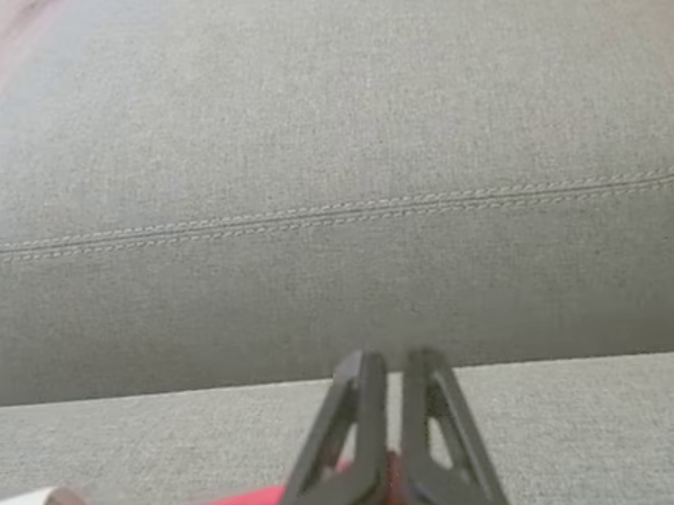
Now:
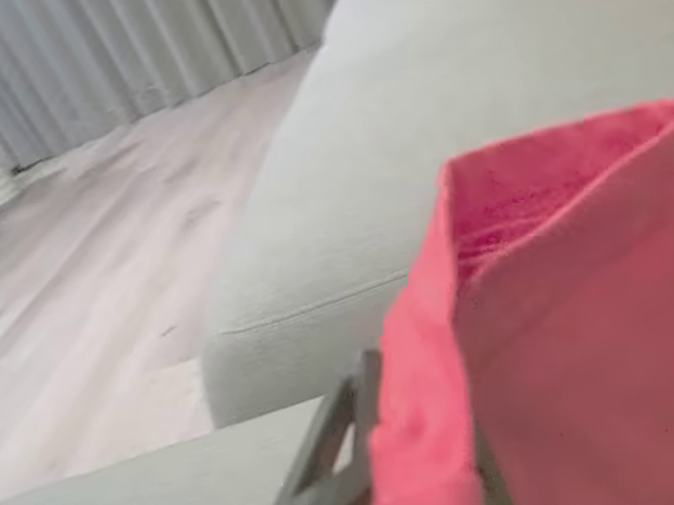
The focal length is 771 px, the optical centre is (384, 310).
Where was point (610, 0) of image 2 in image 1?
out of view
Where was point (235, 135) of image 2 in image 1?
out of view
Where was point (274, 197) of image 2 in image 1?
[57, 59]
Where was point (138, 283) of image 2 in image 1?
out of view
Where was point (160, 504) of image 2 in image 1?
out of view
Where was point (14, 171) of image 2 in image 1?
out of view
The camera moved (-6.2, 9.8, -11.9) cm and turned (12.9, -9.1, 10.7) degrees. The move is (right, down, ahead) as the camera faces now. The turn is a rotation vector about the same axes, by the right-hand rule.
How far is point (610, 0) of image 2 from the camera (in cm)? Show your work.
Match in image 1: out of view, so can't triangulate
Estimated depth ≈ 84.7 cm
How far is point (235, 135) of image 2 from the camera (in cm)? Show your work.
Match in image 1: out of view, so can't triangulate
Estimated depth ≈ 275.0 cm
